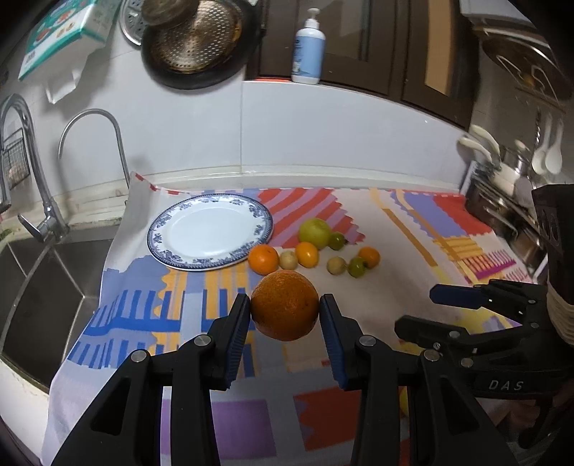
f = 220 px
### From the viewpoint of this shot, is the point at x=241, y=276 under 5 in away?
Nope

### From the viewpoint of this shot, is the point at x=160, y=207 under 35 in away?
Yep

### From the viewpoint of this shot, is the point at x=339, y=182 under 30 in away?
Yep

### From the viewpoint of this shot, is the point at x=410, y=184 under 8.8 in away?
Nope

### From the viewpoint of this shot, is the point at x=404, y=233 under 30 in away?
Yep

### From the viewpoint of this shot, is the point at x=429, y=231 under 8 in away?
Nope

